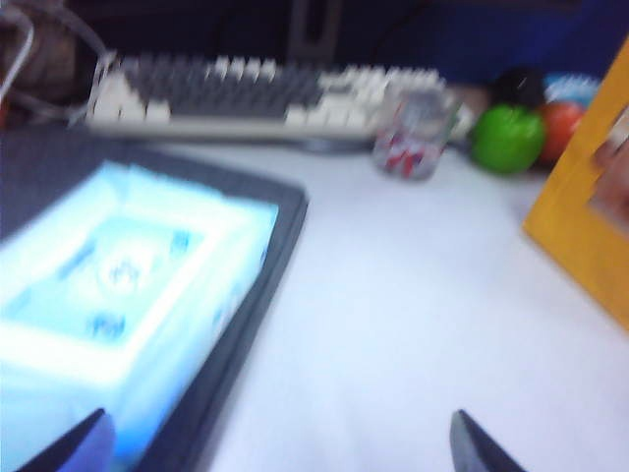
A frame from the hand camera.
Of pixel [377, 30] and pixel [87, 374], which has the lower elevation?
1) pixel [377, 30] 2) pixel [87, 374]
2

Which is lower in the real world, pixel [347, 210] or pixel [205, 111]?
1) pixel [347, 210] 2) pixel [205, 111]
1

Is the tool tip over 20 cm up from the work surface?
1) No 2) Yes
1

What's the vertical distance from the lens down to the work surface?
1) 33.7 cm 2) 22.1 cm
2

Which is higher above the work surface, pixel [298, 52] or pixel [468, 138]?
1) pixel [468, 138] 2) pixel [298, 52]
2

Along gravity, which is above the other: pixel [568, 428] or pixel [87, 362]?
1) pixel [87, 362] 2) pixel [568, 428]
1

